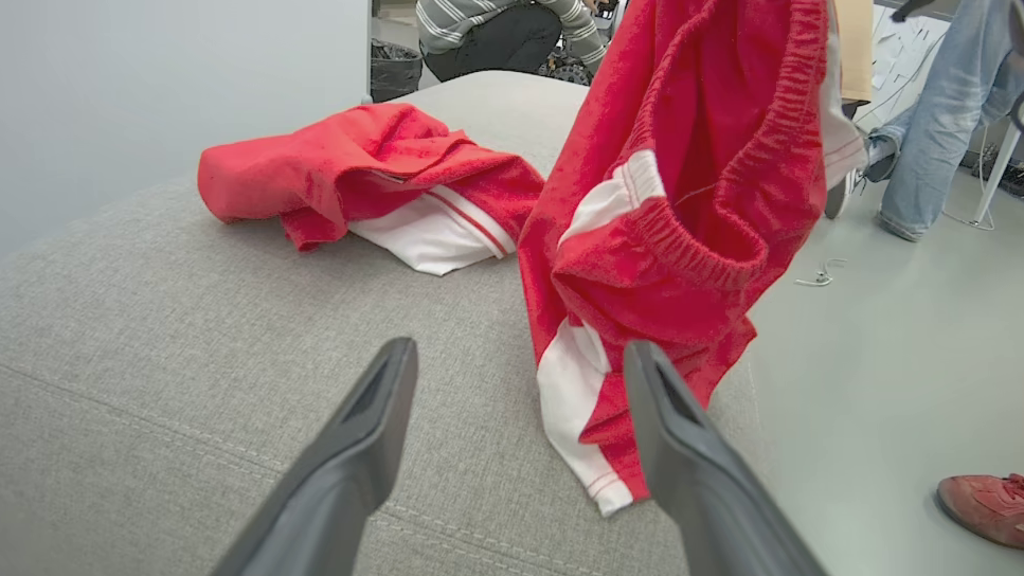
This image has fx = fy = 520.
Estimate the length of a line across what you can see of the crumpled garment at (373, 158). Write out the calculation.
Real size: about 9.3 cm
Edges: (360, 236), (383, 103)
Size in pixels = sqrt((383 - 360)^2 + (236 - 103)^2) = 135 px
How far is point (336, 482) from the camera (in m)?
0.07
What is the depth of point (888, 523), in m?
0.69
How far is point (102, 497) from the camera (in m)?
0.26
